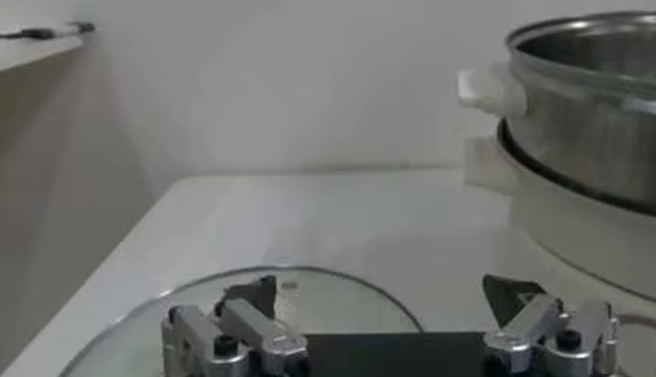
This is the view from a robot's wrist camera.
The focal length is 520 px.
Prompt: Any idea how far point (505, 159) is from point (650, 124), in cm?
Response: Around 11.8 cm.

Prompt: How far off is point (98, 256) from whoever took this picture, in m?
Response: Around 0.840 m.

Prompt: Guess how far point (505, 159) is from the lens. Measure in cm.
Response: Around 36.1 cm.

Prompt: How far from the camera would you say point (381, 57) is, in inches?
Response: Around 25.8 in.

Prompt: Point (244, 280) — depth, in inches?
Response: Around 19.9 in.

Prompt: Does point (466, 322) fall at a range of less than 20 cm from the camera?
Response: Nope.

